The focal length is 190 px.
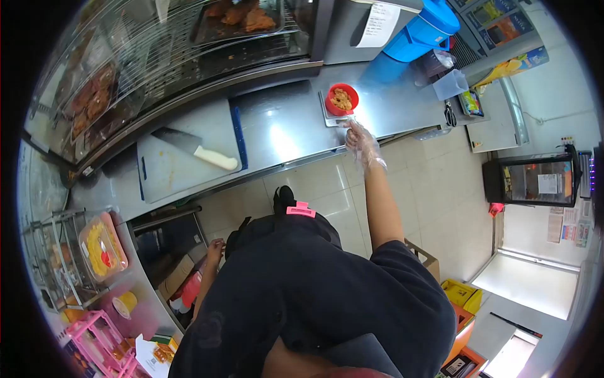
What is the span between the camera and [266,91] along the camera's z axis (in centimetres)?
51.6

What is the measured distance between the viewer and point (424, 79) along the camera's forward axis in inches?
26.50

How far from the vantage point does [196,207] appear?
120.4cm

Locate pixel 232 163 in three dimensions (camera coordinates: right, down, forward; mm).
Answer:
(-210, -68, 461)

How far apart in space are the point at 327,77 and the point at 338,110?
22.0 centimetres

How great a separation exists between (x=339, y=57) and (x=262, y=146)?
38.6 centimetres

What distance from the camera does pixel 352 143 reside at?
50.1 centimetres

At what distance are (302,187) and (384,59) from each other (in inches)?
41.53

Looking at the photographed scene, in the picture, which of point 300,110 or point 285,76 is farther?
point 300,110

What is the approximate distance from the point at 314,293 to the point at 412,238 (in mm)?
1674

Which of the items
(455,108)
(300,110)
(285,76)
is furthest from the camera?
(455,108)

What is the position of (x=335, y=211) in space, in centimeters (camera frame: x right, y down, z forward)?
(16.0, 16.1, 140.8)

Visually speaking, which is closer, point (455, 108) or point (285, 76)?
point (285, 76)

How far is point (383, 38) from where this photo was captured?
36.7 cm

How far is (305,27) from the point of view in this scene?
35.2 centimetres

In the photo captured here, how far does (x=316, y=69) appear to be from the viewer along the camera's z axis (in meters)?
0.45

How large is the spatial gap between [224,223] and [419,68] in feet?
4.97

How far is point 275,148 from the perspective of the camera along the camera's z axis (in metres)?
0.56

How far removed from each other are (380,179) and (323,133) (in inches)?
9.87

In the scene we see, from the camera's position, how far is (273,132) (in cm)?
55.5

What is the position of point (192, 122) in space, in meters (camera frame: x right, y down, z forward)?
(-0.359, -0.199, 0.461)

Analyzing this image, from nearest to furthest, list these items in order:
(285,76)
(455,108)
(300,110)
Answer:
(285,76) → (300,110) → (455,108)
